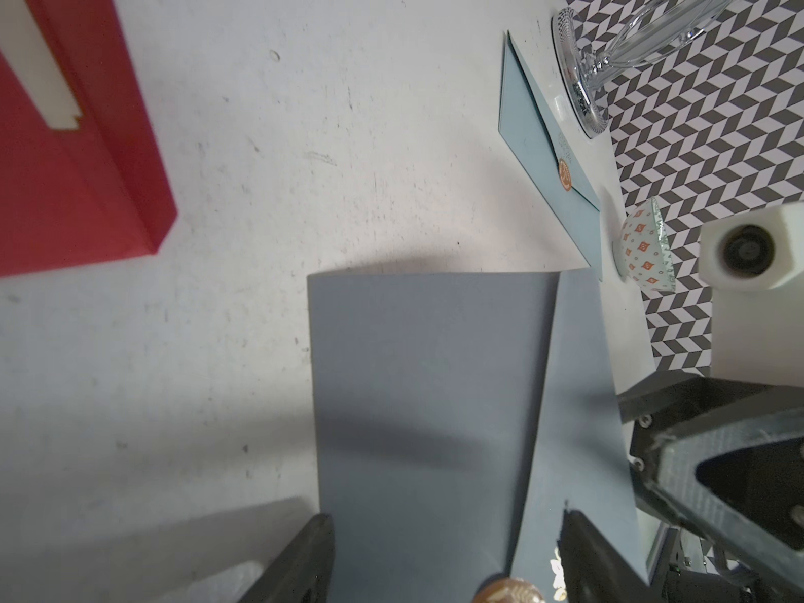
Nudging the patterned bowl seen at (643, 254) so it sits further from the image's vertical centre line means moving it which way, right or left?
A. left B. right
B. right
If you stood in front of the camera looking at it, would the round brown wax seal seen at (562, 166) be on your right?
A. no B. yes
A. no
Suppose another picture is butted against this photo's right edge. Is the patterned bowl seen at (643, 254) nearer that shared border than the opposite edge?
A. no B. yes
B. yes
